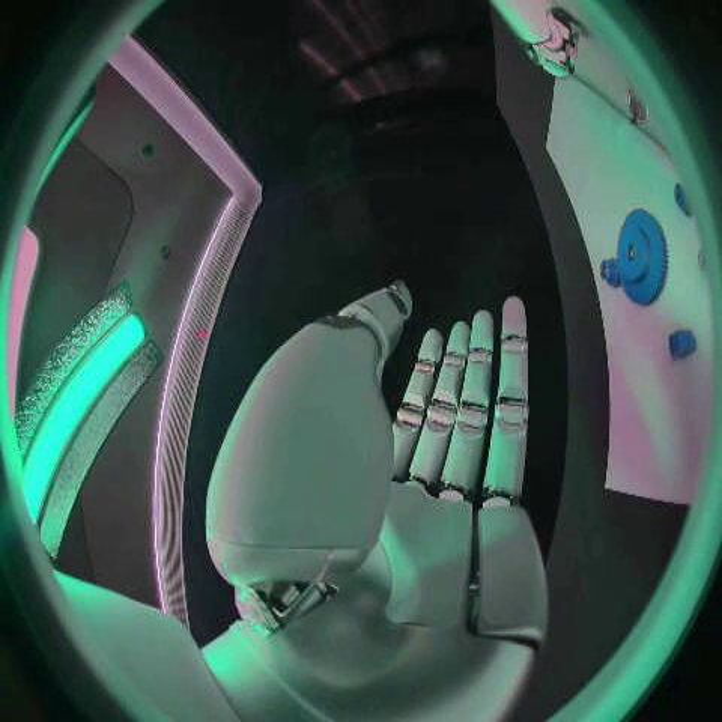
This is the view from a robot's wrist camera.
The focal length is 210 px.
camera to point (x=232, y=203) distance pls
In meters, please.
1.071 meters

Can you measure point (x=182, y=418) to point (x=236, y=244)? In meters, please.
0.972 meters

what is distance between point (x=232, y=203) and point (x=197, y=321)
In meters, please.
0.684 meters

